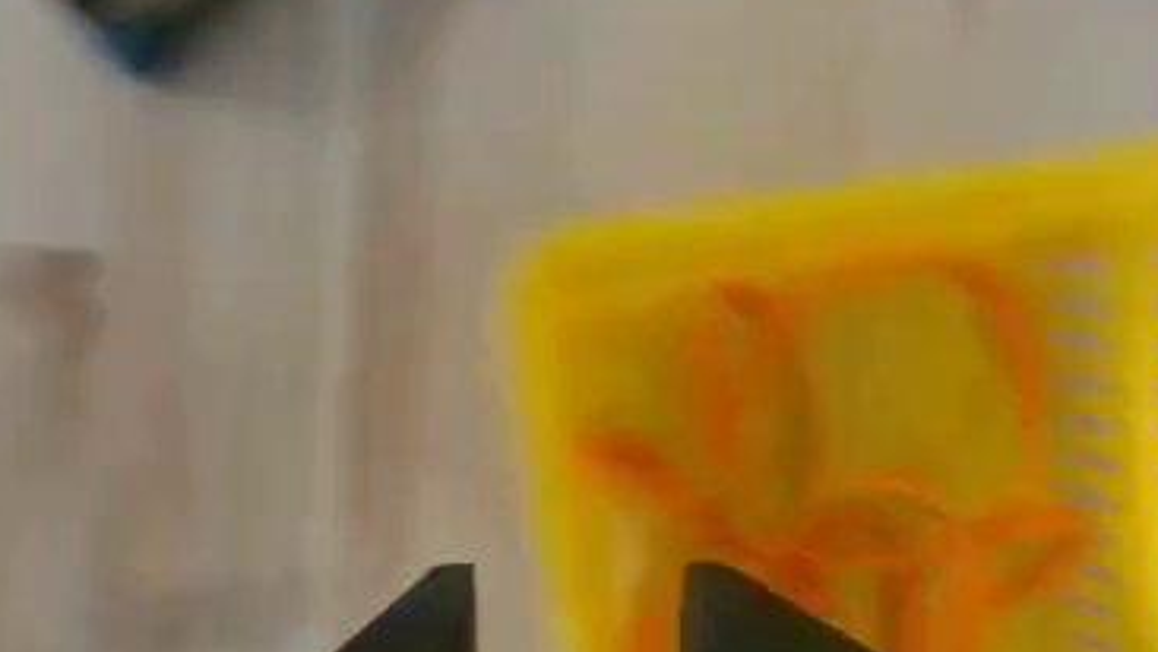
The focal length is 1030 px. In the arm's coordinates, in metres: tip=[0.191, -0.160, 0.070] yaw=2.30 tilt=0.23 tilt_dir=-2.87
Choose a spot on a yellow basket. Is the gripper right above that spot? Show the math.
Yellow basket: at (1124, 428)
Where the gripper would land: (511, 477)
Offset right in the picture ≈ 0.103 m
Offset up in the picture ≈ 0.010 m
Picture right, in the arm's axes = (cos(yaw), sin(yaw)) = (cos(2.30), sin(2.30)) = (-0.666, 0.746)
Picture up, in the arm's axes = (-sin(yaw), cos(yaw)) = (-0.746, -0.666)
Move = offset right · picture right + offset up · picture up = 0.103 · (-0.666, 0.746) + 0.010 · (-0.746, -0.666) = (-0.076, 0.070) m
Goal = tip + move = (0.191, -0.160) + (-0.076, 0.070) = (0.115, -0.090) m
Distance to move = √((-0.076)² + 0.070²) = 0.103 m
Lined up (within 0.02 m)? 0.103 ≥ 0.02, so no
